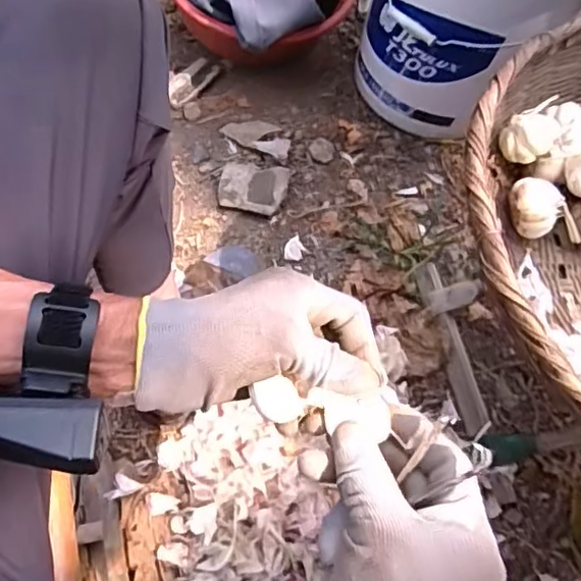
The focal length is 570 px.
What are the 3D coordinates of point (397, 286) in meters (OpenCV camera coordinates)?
(0.142, -0.010, 0.820)

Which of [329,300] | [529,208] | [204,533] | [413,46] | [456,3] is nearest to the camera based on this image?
[329,300]

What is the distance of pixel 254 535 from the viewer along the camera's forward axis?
0.678 meters

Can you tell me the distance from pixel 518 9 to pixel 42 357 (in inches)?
27.51

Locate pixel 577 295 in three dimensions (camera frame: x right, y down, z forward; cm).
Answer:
(24.2, 0.0, 53.0)

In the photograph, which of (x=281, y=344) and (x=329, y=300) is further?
(x=329, y=300)

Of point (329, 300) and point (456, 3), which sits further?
point (456, 3)

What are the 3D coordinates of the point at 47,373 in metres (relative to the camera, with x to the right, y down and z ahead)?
(-0.133, 0.045, 0.300)

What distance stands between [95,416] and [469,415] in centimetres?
59.1

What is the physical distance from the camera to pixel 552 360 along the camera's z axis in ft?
1.267

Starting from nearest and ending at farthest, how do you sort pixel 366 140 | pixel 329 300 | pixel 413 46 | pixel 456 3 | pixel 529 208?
pixel 329 300 → pixel 529 208 → pixel 456 3 → pixel 413 46 → pixel 366 140

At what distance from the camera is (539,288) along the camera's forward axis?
1.684ft

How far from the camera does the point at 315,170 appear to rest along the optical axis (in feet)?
2.983

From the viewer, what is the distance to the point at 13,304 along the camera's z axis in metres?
0.294

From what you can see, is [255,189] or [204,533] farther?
[255,189]

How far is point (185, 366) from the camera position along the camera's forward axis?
31.0 cm

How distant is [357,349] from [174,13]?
0.856 m

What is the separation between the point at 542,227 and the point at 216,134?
21.80 inches

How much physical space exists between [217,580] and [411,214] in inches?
22.22

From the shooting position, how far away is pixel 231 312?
32.2 centimetres

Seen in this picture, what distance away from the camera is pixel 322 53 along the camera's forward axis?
0.997m

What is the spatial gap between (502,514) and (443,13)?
64.2 cm

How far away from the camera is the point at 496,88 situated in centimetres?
46.9
